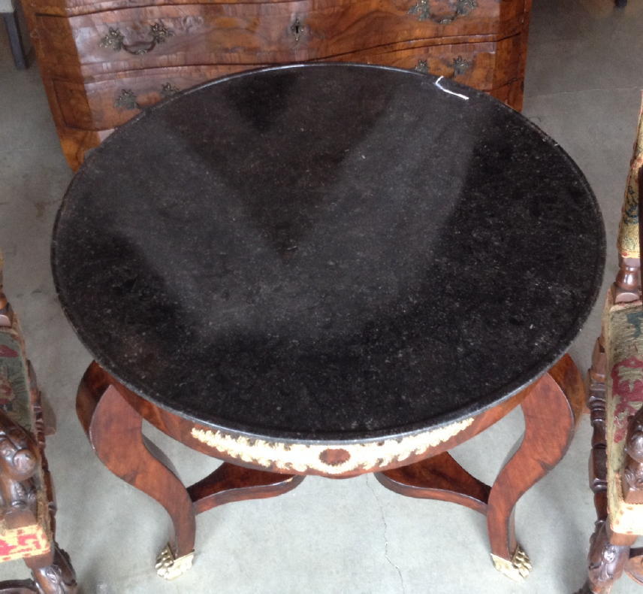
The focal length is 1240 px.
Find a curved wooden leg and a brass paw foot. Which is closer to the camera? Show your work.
Curved wooden leg: pixel (533, 458), depth ≈ 220.2 cm
Brass paw foot: pixel (173, 563), depth ≈ 245.9 cm
Depths: 220.2 < 245.9
Closer: curved wooden leg
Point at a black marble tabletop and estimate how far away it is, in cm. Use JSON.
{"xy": [327, 252], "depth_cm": 209.4}
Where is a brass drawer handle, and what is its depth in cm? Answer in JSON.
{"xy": [137, 46], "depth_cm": 299.7}
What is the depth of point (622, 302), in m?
2.323
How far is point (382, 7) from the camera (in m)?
3.043
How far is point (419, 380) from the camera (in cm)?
190.0
